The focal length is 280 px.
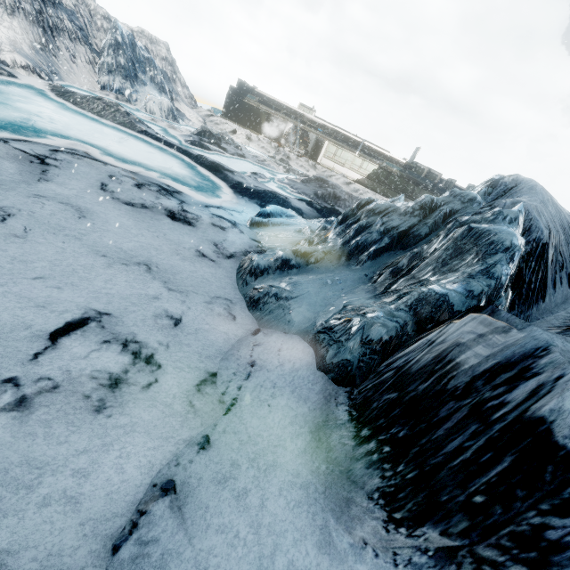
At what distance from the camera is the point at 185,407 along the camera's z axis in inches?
161

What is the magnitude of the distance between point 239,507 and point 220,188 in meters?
14.3

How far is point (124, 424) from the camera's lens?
11.8ft

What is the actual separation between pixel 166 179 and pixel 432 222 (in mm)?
11086

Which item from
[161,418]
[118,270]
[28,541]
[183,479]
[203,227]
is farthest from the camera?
[203,227]

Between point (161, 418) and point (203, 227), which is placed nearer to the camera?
point (161, 418)

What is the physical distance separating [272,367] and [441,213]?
213 inches

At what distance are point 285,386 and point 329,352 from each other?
3.08ft

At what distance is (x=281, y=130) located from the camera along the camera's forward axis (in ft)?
118

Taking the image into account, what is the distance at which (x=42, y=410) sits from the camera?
3.30m

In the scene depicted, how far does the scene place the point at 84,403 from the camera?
356 centimetres

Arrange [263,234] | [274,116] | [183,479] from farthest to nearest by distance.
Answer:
[274,116], [263,234], [183,479]

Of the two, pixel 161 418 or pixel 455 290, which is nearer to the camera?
pixel 161 418

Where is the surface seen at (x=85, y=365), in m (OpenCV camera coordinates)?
(-2.75, 1.11, 3.92)

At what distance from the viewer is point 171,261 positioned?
7.24 m

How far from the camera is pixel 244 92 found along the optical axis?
120ft

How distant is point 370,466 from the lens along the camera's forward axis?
3.50m

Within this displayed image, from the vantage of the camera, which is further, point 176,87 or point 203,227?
point 176,87

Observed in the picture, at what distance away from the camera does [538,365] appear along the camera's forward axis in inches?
104

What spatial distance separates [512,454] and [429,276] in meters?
3.19

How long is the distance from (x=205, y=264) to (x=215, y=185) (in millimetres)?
8836

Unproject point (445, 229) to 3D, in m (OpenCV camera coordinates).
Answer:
(3.20, -1.11, 5.67)

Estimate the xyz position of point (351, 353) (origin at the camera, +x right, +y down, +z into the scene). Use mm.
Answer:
(1096, 1125, 4707)
